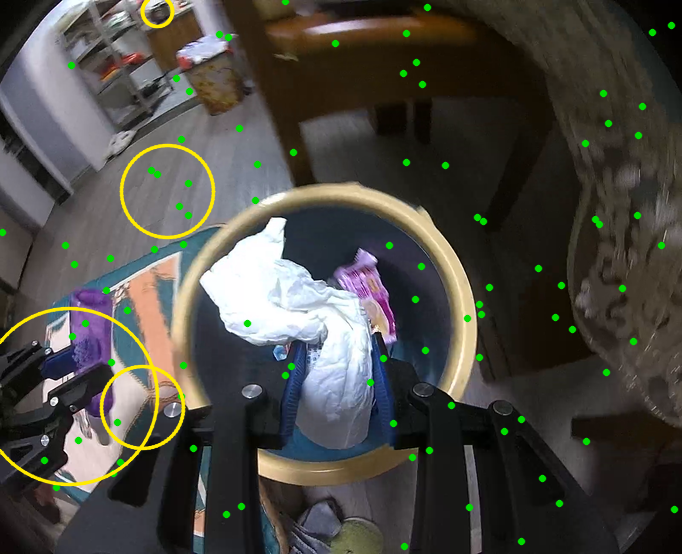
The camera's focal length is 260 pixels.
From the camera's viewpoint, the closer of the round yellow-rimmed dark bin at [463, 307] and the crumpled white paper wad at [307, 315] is the crumpled white paper wad.
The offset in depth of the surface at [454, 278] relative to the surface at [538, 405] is -14.2cm.
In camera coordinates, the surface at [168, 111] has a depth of 120.7cm.
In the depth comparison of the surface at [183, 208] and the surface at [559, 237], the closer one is the surface at [559, 237].
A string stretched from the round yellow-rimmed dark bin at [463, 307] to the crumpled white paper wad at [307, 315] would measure 12.9cm.
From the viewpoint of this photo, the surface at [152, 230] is 66.4cm away.
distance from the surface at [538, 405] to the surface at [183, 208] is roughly 100.7cm
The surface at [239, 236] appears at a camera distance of 24.8cm.
